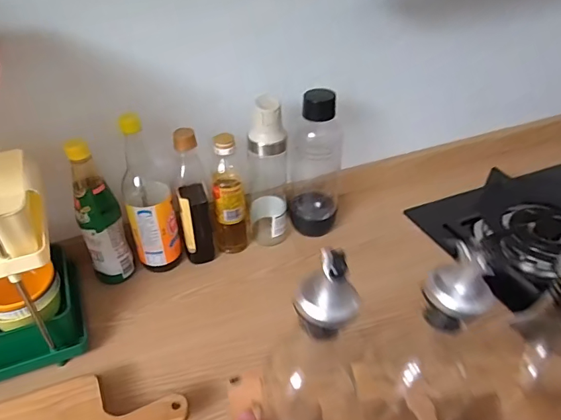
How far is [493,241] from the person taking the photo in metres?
0.802

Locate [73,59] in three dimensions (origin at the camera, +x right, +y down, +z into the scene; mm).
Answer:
(-315, -228, 648)

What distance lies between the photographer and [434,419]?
0.353 meters

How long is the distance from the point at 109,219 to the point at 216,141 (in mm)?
207

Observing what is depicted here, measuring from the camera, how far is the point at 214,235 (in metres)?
0.789

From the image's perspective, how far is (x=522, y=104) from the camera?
1.141 m

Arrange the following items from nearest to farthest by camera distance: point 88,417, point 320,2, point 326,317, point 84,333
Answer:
point 326,317, point 88,417, point 84,333, point 320,2

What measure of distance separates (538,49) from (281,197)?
0.699 m

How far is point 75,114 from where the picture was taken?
26.20 inches

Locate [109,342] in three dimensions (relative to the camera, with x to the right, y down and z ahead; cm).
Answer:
(-25.9, 20.1, 63.8)

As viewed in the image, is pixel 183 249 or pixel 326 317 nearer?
pixel 326 317

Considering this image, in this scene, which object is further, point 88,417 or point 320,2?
point 320,2

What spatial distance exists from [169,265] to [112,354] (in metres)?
0.190

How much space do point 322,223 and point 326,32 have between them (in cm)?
33.8

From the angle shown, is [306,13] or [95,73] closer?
[95,73]

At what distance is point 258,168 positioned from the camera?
2.444 feet

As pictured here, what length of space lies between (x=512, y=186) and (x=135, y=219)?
0.707m

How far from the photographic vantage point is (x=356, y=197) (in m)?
0.919

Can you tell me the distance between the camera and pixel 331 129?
733 mm

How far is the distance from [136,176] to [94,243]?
0.131 m

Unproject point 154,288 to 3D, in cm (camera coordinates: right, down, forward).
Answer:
(-21.6, 13.5, 73.1)

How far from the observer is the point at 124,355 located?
62.7 centimetres

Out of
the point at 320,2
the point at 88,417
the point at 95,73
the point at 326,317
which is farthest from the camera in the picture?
the point at 320,2
